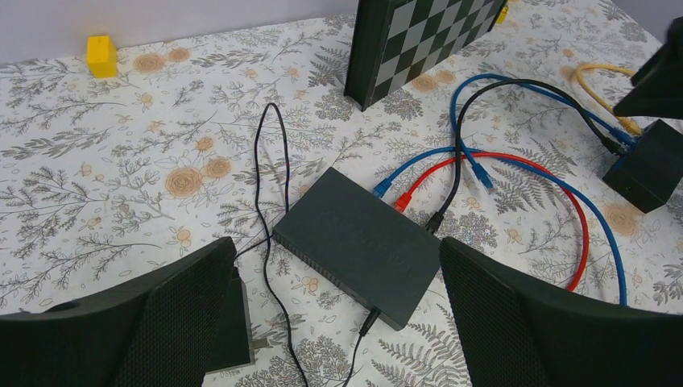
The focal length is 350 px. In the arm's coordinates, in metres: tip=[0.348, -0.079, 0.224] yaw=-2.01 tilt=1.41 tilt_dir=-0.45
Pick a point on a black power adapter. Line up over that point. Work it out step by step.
Black power adapter: pixel (234, 323)
Spot straight below the gripper: (316, 329)
Gap right in the picture ≈ -0.071 m
Gap up in the picture ≈ -0.002 m
Picture right, in the arm's axes = (cos(yaw), sin(yaw)) = (cos(-2.01), sin(-2.01)) = (-0.425, -0.905)
Picture up, in the arm's axes = (-sin(yaw), cos(yaw)) = (0.905, -0.425)
Move = gap right × picture right + gap up × picture up = -0.071 × (-0.425, -0.905) + (-0.002) × (0.905, -0.425) = (0.028, 0.065) m
New position = tip + move = (0.348, -0.079) + (0.028, 0.065) = (0.376, -0.014) m
Length of the move = √(0.028² + 0.065²) = 0.071 m
Lined up before the move (within 0.02 m)? 0.071 ≥ 0.02, so no
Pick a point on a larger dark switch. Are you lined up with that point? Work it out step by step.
Larger dark switch: pixel (362, 243)
Spot straight below the gripper: (316, 329)
Gap right in the picture ≈ 0.043 m
Gap up in the picture ≈ 0.080 m
Picture right, in the arm's axes = (cos(yaw), sin(yaw)) = (cos(-2.01), sin(-2.01)) = (-0.425, -0.905)
Picture up, in the arm's axes = (-sin(yaw), cos(yaw)) = (0.905, -0.425)
Move = gap right × picture right + gap up × picture up = 0.043 × (-0.425, -0.905) + 0.080 × (0.905, -0.425) = (0.054, -0.073) m
New position = tip + move = (0.348, -0.079) + (0.054, -0.073) = (0.402, -0.152) m
Length of the move = √(0.054² + (-0.073)²) = 0.091 m
Lined up (within 0.02 m)? 0.091 ≥ 0.02, so no
